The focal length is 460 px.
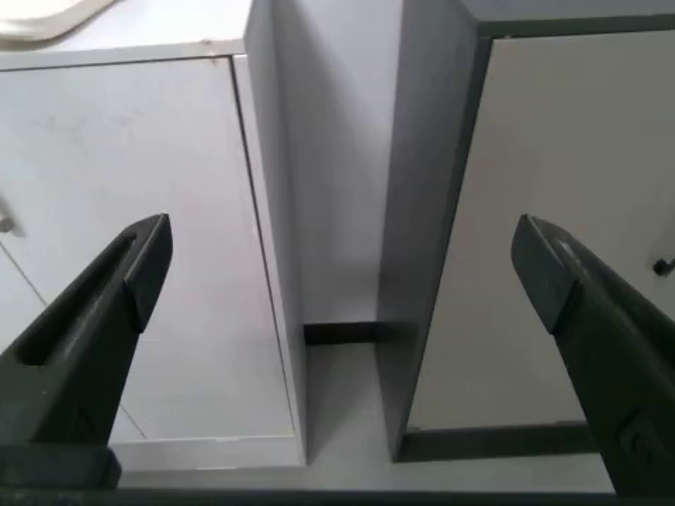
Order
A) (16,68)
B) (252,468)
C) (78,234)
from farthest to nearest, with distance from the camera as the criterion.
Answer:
1. (252,468)
2. (78,234)
3. (16,68)

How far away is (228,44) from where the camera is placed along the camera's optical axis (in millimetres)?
366

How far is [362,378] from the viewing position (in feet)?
3.329

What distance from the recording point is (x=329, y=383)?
1.006m

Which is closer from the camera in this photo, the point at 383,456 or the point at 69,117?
the point at 69,117

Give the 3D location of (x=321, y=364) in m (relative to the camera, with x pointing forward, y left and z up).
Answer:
(1.025, 0.036, -0.248)

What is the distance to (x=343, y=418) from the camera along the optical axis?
96.7 centimetres

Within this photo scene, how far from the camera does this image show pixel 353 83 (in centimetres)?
65.4

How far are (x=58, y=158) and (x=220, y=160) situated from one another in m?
0.155

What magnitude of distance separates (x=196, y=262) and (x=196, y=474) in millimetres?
550

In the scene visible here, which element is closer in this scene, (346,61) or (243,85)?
(243,85)

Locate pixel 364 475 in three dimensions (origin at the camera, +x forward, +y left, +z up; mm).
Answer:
(907, -53, -439)

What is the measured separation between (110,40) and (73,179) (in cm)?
15.2

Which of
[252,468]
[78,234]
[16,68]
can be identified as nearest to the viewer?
[16,68]

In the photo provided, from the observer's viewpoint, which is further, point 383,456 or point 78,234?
point 383,456

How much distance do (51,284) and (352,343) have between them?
66.0 cm

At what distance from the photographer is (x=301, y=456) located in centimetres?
88.5

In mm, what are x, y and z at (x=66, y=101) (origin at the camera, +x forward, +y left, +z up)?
(387, 236, 132)

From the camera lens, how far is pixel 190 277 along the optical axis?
0.572m

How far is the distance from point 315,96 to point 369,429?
2.196 feet

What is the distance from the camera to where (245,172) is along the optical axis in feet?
1.496

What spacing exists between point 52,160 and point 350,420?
75.6cm

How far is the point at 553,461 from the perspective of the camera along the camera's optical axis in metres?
0.948
